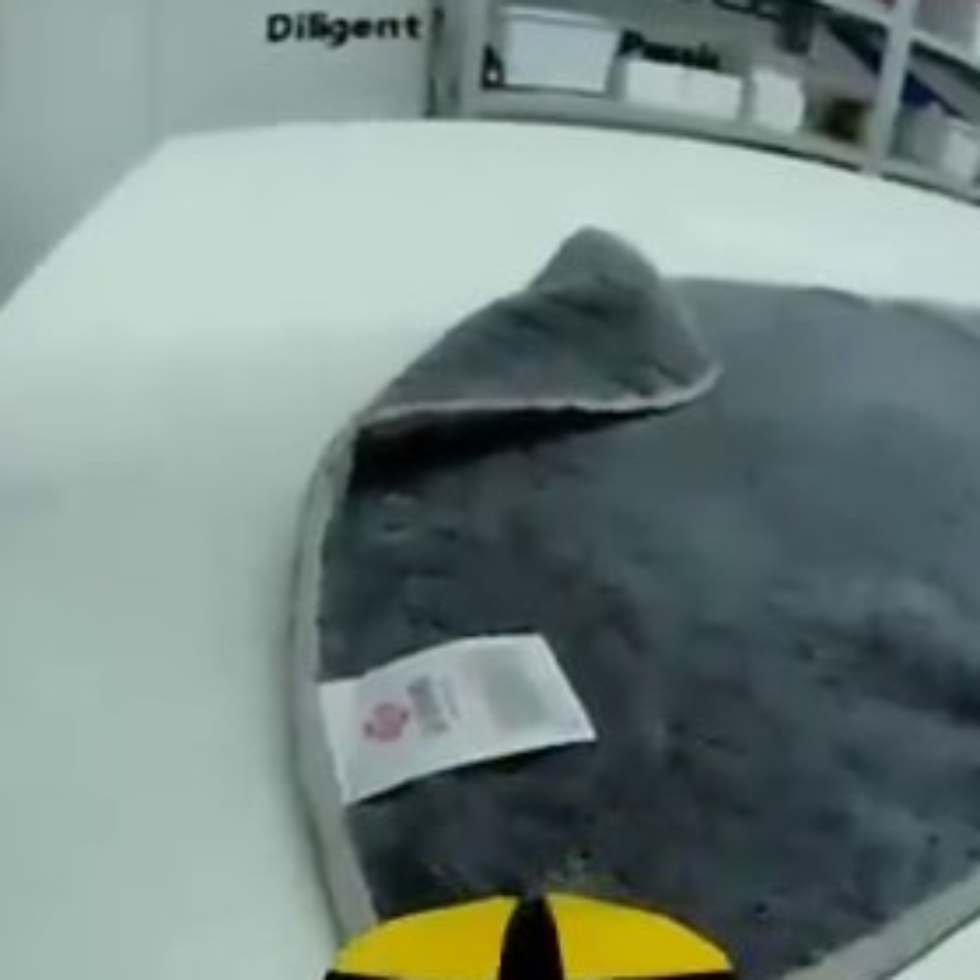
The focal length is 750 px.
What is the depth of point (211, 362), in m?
0.272
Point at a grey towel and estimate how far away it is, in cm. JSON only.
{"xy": [894, 582], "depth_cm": 19.7}
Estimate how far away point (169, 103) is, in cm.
191.6
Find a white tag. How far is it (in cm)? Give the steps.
Pixel: (474, 698)
Edges: (331, 741), (565, 680)
Span in the image = √((565 − 331)² + (741 − 680)²) = 242 px
True span ≈ 5.1 cm
Distance from the camera = focal length × true span ÷ span in the image = 750 × 5.1 ÷ 242 = 15.8 cm
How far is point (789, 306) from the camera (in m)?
0.376
